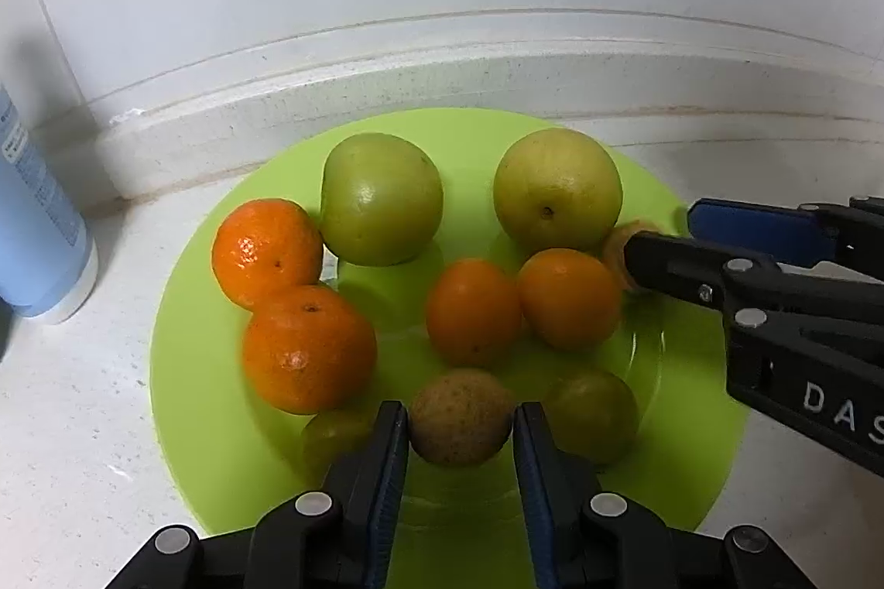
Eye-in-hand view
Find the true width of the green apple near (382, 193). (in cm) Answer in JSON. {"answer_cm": 4.4}
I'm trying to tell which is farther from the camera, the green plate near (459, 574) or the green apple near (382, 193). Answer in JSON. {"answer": "green apple"}
